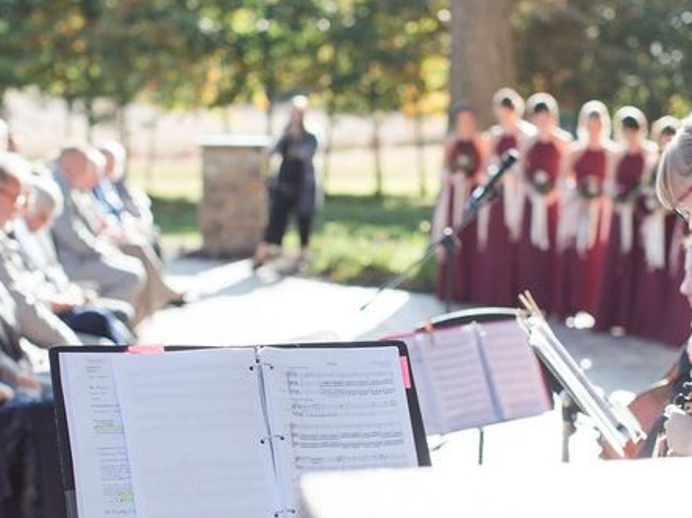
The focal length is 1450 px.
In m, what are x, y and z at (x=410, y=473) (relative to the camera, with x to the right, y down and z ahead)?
(0.05, 0.17, 1.16)

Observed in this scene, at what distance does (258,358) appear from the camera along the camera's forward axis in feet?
10.5

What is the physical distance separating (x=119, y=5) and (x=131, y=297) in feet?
60.0

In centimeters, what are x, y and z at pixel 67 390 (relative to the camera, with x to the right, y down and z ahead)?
(-60, 28, 312)

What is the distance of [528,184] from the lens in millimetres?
13065

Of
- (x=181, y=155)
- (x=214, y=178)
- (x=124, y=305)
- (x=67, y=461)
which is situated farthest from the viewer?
(x=181, y=155)

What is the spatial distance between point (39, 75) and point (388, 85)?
688cm

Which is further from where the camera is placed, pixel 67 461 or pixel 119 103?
pixel 119 103

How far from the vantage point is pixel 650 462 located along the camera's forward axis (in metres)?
1.23

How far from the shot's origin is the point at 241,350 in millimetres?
3205

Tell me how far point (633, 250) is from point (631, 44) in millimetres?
16448

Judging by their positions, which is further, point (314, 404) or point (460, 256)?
point (460, 256)

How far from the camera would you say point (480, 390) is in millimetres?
4955

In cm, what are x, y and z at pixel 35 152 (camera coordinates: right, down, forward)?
(-747, -257, 3514)

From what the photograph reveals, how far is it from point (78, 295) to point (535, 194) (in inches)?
191

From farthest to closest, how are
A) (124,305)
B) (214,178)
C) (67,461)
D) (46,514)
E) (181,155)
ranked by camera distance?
(181,155)
(214,178)
(124,305)
(46,514)
(67,461)

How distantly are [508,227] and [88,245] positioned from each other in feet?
14.3

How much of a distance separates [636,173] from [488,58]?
6945 mm

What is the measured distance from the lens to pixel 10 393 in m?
5.96

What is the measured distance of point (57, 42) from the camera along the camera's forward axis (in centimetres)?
2827

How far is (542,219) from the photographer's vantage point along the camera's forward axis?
1315cm

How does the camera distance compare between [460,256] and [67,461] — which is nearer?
[67,461]

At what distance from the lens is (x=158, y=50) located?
93.4 feet
